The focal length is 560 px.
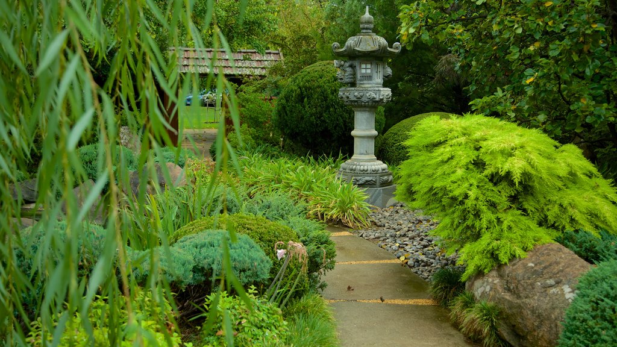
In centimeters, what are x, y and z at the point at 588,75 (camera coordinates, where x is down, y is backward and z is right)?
(-79, -447, 225)

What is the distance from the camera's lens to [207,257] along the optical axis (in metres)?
3.27

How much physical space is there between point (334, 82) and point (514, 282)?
6250 mm

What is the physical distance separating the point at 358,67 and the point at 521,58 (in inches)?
117

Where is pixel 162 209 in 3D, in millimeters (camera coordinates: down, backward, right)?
(327, -5086, -1334)

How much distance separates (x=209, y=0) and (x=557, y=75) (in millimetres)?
4131

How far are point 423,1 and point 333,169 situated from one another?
11.6 feet

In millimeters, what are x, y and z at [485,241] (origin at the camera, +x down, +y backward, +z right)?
(459, -3740, 1191)

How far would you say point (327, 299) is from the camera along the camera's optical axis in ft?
14.5

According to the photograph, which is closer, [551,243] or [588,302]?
[588,302]

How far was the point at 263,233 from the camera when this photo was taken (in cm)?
393

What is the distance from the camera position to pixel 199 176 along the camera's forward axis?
363 centimetres

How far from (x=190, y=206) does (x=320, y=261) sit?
51.0 inches

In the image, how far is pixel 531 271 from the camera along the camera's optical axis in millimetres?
3461

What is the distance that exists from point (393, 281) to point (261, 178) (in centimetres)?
341

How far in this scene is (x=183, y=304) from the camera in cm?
340

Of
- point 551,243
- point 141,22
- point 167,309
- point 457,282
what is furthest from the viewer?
point 457,282

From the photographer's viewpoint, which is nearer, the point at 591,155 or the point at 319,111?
the point at 591,155

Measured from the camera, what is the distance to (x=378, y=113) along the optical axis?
9.73m

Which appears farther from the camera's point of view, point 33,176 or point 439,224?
point 33,176

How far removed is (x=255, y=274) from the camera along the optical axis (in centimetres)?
338

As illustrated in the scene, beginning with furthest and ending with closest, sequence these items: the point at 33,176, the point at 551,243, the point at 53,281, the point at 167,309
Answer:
the point at 33,176, the point at 551,243, the point at 167,309, the point at 53,281

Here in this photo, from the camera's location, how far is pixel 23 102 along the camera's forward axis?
1565mm
